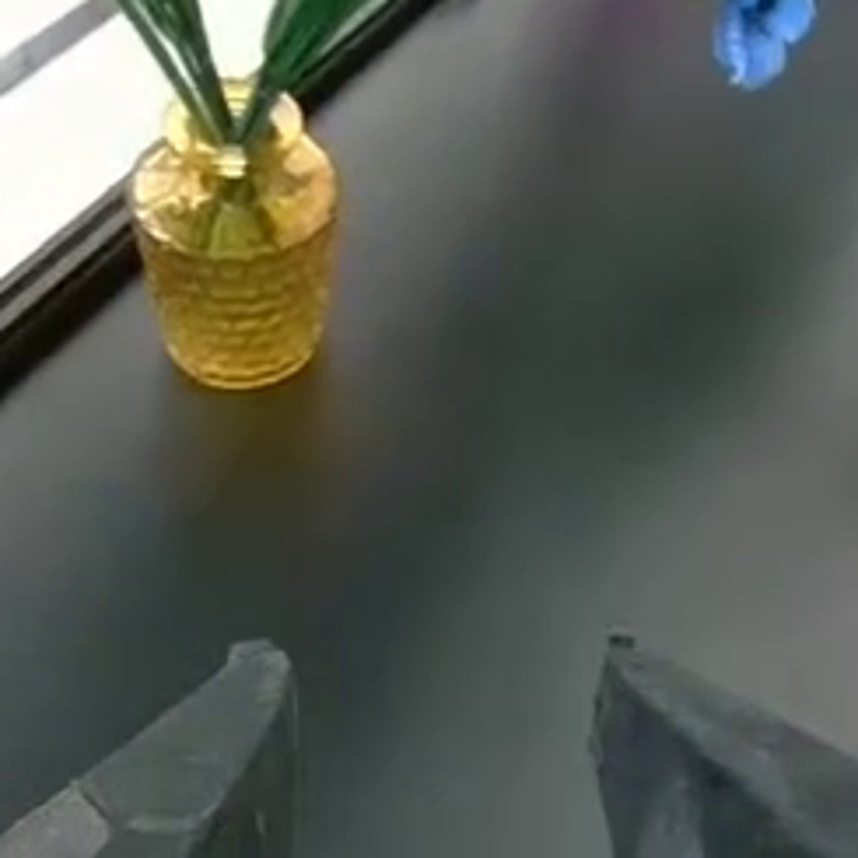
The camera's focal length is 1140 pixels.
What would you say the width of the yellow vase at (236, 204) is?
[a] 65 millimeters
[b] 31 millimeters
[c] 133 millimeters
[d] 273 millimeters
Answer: [a] 65 millimeters
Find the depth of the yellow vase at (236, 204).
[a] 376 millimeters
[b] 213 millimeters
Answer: [a] 376 millimeters
